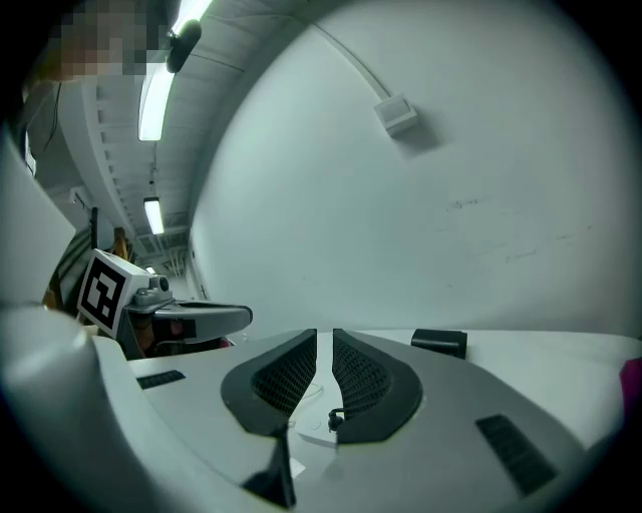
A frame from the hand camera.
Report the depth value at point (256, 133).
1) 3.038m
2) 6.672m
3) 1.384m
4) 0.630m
4)
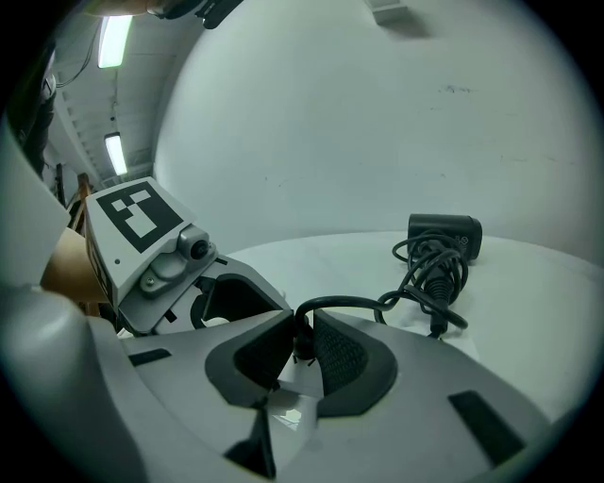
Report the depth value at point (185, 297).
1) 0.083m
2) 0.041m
1)
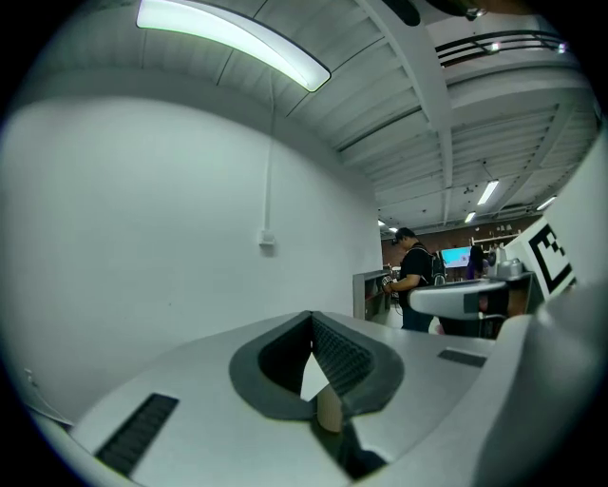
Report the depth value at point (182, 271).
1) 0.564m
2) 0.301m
1)
